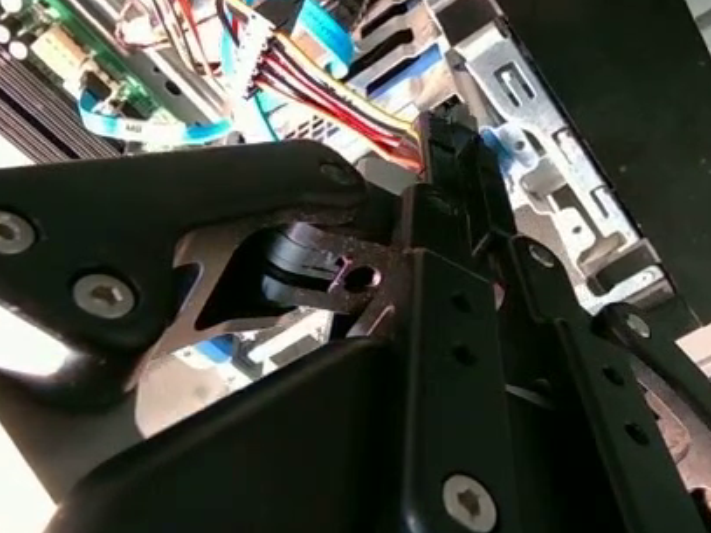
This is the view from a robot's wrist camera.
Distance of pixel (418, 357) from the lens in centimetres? About 8.0 cm from the camera.
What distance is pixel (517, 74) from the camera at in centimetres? Looks like 16.1 cm.
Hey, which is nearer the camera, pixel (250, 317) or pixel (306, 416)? Should be pixel (306, 416).
